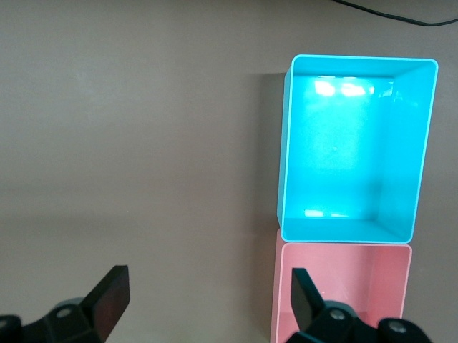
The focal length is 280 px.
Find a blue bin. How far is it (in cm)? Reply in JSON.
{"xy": [356, 112], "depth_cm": 55.7}
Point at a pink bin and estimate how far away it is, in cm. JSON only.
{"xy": [365, 276], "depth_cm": 61.4}
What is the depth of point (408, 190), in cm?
50.5
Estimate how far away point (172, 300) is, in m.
0.62
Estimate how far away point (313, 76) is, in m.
0.55
